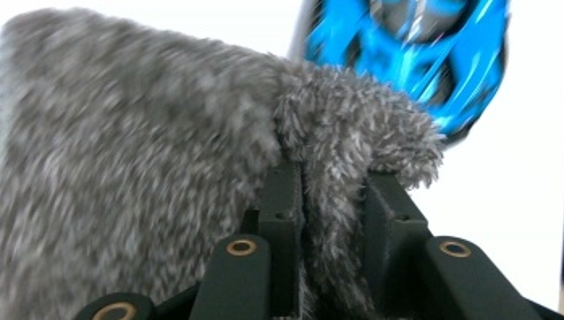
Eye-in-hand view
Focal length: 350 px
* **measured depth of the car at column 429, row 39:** 11.7 cm.
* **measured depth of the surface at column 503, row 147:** 13.2 cm.
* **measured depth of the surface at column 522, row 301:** 5.3 cm.
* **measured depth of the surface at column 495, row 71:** 11.3 cm.
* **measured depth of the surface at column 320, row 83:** 9.6 cm.
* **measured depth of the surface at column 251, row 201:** 9.6 cm.
